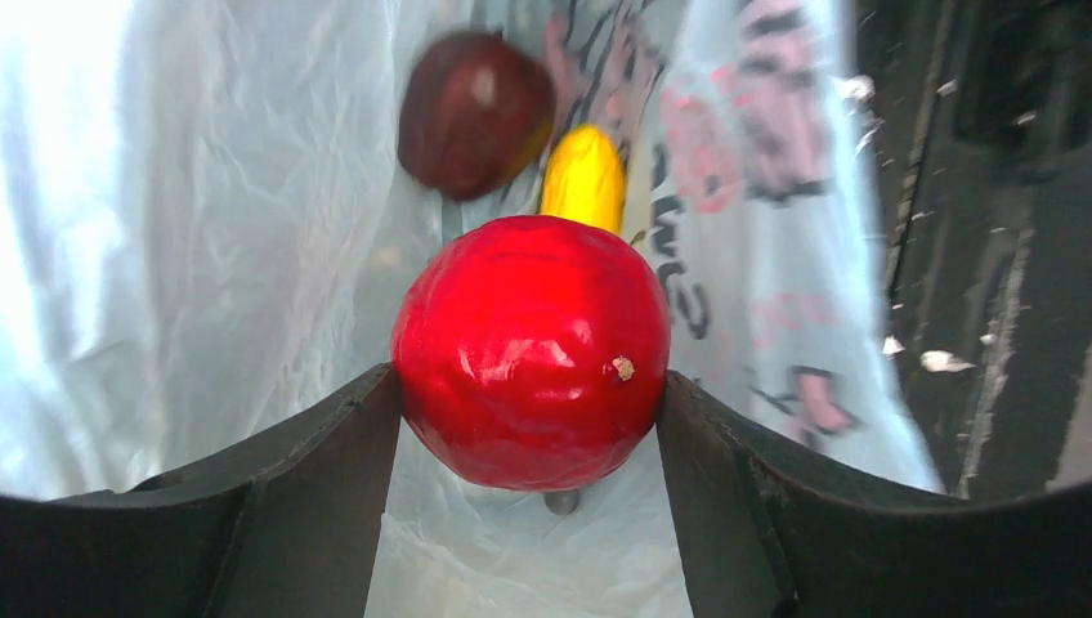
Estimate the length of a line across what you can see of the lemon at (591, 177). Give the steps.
Actual size ≈ 3.8 cm
Edge pixels: (546, 170), (623, 183)
Size in pixels = √((623 − 546)² + (183 − 170)²) = 78 px
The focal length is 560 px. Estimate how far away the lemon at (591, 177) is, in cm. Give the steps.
Distance from the camera = focal length × actual size / size in pixels = 560 × 3.8 / 78 = 27.3 cm
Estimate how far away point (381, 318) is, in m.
0.34
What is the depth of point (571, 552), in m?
0.30
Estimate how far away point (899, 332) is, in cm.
33.5
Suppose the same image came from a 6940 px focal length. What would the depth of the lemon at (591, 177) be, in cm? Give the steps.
Distance from the camera = focal length × actual size / size in pixels = 6940 × 3.8 / 78 = 338.1 cm
